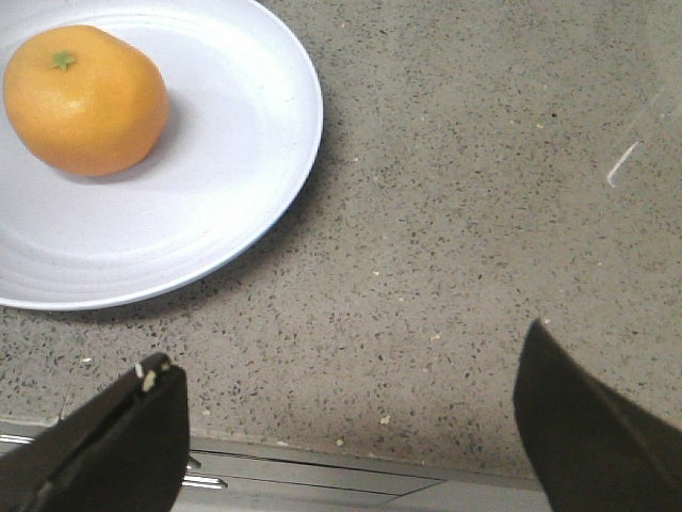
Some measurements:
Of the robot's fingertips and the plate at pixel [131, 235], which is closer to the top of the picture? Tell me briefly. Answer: The plate at pixel [131, 235] is nearer the top of the picture than the robot's fingertips.
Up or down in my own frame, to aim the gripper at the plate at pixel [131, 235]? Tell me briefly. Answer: Move the gripper down.
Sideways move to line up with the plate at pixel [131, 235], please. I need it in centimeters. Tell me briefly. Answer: 11.0cm left to line up with the plate at pixel [131, 235].
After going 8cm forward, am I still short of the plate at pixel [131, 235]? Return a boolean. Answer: True
